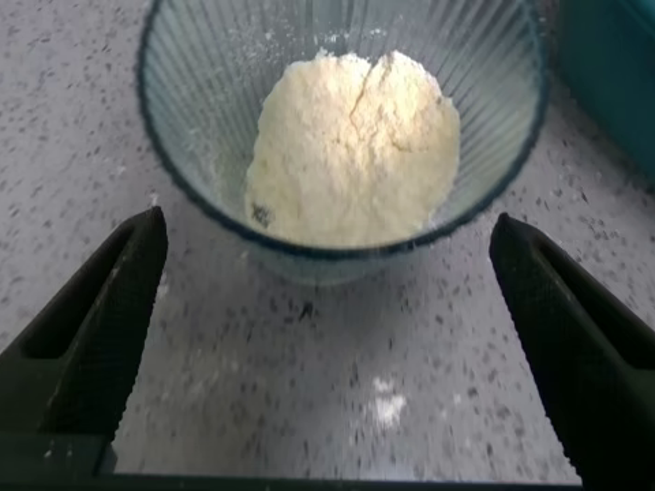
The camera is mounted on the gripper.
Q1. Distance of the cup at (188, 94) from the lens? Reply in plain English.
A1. That's 0.105 metres.

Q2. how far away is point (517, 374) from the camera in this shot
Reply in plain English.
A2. About 0.186 metres from the camera.

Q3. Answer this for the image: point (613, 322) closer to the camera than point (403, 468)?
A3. yes

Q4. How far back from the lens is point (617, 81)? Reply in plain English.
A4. That's 0.160 metres.

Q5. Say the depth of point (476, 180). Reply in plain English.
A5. Depth: 0.105 metres.

